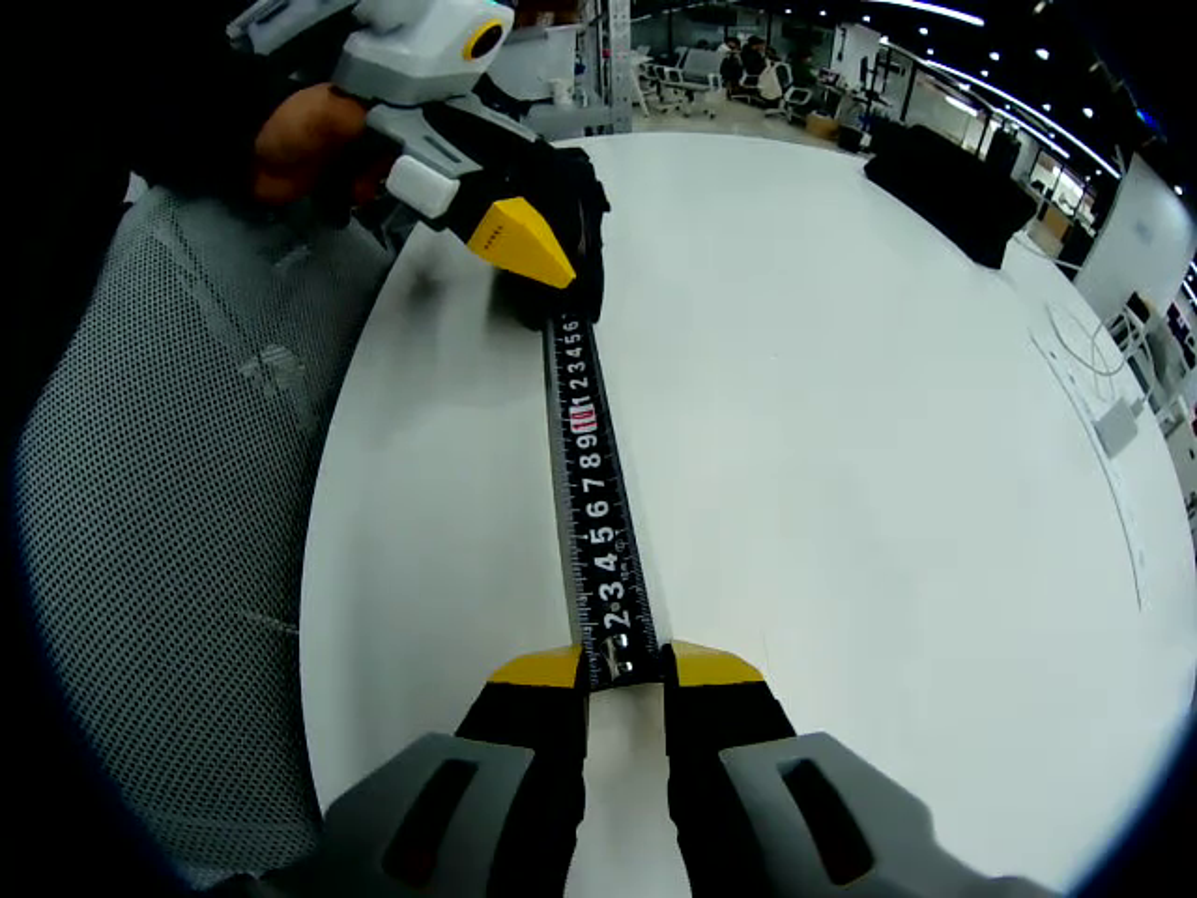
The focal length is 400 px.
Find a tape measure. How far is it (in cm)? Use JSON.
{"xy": [601, 560], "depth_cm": 12.9}
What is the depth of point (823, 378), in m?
0.180
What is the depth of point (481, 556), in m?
0.143
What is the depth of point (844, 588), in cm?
13.0
